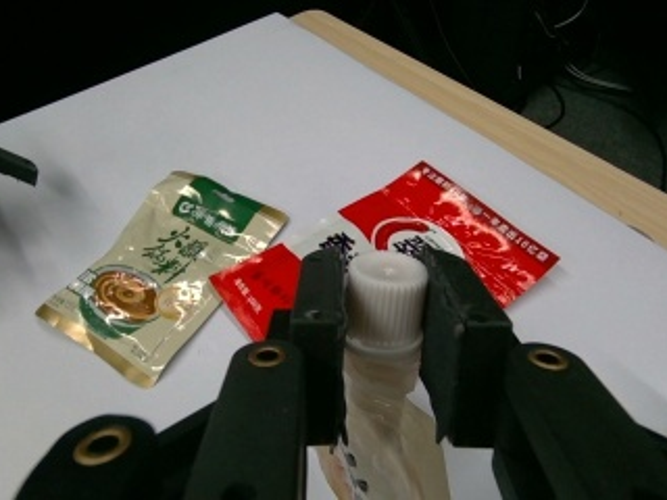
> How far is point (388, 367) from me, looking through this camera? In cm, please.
about 9.6 cm
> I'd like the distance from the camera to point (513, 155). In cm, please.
about 44.4 cm
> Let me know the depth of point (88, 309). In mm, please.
about 345 mm
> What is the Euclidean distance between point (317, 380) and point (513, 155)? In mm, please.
about 426 mm
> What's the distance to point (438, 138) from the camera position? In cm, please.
about 46.5 cm
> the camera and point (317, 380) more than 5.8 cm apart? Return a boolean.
true
